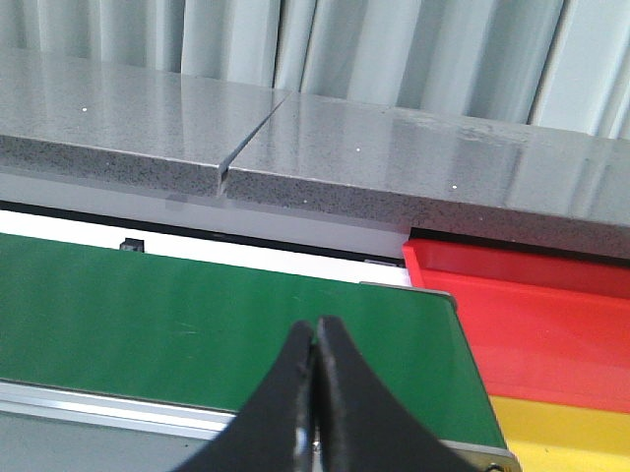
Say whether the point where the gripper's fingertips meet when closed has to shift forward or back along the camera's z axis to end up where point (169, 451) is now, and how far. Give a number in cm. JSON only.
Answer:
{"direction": "forward", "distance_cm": 14.6}

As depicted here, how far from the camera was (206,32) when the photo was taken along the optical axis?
111.1 centimetres

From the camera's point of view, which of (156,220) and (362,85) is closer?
(156,220)

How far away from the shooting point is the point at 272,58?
1.115 m

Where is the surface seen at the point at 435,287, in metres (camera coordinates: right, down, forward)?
(0.136, 0.070, 0.534)

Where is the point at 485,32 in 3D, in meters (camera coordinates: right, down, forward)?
(0.375, -0.415, 1.058)

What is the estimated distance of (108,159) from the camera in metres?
0.536

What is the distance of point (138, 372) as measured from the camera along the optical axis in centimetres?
27.0

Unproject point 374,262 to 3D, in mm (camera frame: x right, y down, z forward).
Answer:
(74, 45, 577)

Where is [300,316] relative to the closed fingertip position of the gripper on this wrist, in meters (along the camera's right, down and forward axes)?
(-0.011, 0.032, 0.222)

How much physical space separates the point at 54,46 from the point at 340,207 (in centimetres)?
97.4

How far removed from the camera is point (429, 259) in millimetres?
560

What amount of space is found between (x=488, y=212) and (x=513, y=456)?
31.6 centimetres

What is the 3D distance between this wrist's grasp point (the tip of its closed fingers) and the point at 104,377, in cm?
19.4

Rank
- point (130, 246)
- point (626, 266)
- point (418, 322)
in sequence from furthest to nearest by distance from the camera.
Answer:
point (626, 266), point (130, 246), point (418, 322)

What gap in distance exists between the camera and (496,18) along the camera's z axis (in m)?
1.055

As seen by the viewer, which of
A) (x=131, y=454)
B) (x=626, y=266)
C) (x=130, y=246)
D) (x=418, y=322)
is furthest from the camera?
(x=626, y=266)

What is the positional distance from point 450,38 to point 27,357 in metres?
1.049

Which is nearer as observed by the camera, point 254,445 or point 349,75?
point 254,445

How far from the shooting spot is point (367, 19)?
1087 mm

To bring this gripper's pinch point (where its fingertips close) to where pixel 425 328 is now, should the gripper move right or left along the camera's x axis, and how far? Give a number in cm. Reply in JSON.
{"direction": "right", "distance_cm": 7.7}

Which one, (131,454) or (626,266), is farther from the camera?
(626,266)

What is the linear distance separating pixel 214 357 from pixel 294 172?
0.963 feet

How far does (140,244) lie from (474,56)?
2.848 feet

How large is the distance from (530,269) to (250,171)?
336 mm

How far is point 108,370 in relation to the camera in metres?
0.269

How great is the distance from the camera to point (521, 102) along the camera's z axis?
43.11 inches
